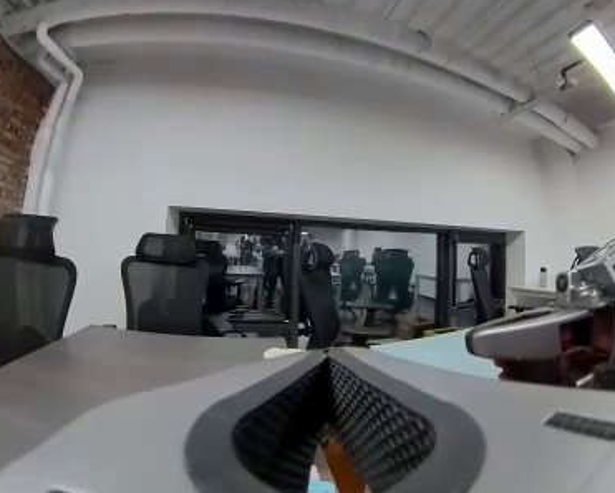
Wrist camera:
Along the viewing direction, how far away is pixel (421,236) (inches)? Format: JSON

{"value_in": 95.0}

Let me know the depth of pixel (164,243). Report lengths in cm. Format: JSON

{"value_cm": 138.1}

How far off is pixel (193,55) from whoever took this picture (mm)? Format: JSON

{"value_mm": 1636}

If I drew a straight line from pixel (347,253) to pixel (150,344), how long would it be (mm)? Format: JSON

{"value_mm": 1722}

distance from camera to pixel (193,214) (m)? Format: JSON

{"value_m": 1.890}

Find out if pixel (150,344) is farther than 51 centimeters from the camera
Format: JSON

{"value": true}

